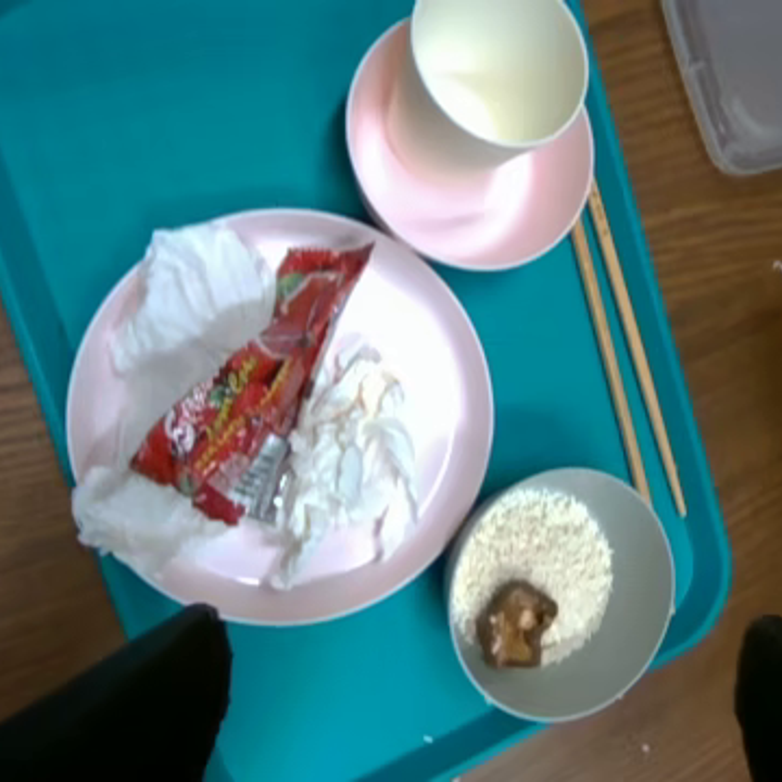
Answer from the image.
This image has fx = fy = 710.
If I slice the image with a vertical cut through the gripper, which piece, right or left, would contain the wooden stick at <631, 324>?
Right.
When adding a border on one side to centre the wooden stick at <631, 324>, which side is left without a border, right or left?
Left.
